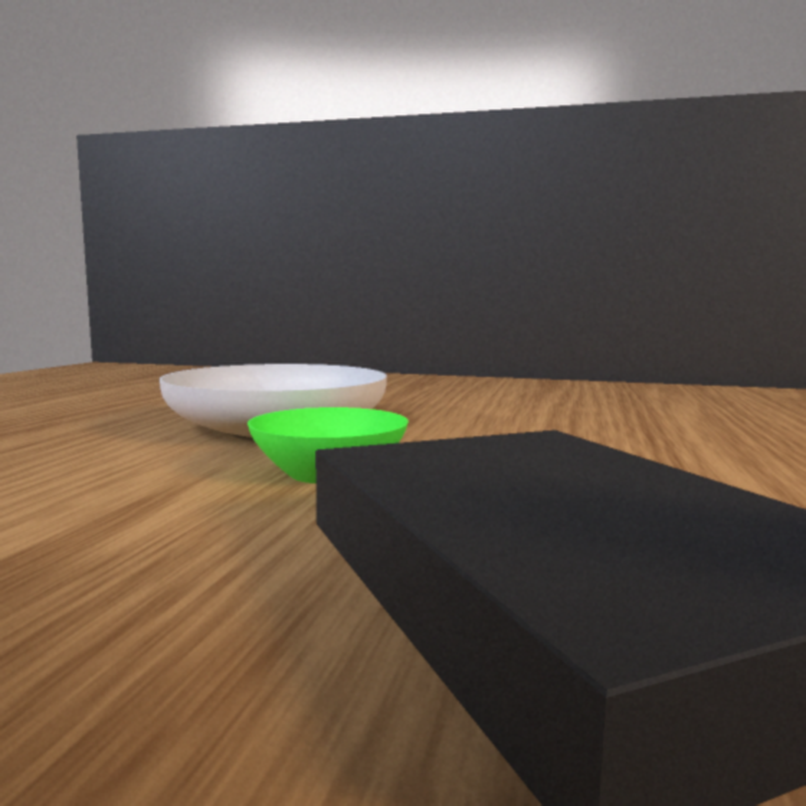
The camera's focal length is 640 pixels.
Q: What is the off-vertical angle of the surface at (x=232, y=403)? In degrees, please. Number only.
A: 12
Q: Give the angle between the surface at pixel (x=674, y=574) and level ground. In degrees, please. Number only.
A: 0
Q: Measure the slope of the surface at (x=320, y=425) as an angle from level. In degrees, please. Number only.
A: 58
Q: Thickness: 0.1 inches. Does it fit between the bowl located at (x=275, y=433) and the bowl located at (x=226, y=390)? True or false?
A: true
